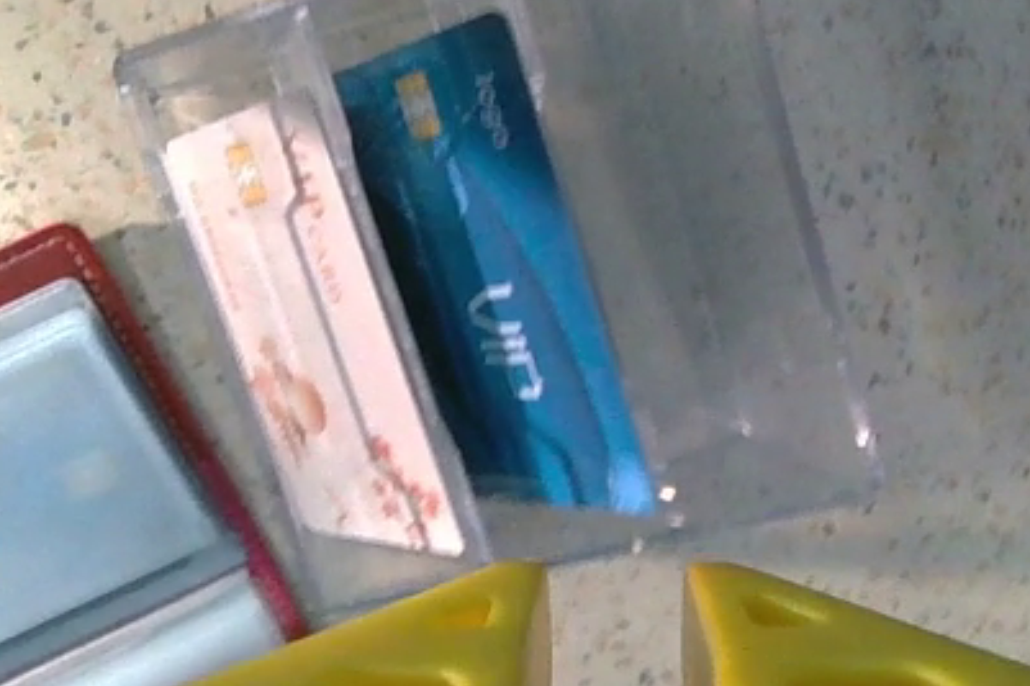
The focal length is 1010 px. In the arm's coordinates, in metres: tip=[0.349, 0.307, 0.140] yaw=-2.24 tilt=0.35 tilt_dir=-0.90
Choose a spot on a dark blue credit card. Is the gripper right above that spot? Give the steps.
Dark blue credit card: pixel (458, 178)
Going straight down, the gripper lands at: (578, 398)
Offset right in the image ~ -0.019 m
Offset up in the image ~ 0.036 m
Image right, in the arm's axes = (cos(yaw), sin(yaw)) = (cos(-2.24), sin(-2.24)) = (-0.620, -0.784)
Image up, in the arm's axes = (-sin(yaw), cos(yaw)) = (0.784, -0.620)
Move = offset right * image right + offset up * image up = -0.019 * (-0.620, -0.784) + 0.036 * (0.784, -0.620) = (0.040, -0.007) m
Target = tip + move = (0.349, 0.307) + (0.040, -0.007) = (0.389, 0.300) m
Distance to move = sqrt(0.040**2 + (-0.007)**2) = 0.041 m
Lined up (within 0.02 m)? 0.041 >= 0.02, so no
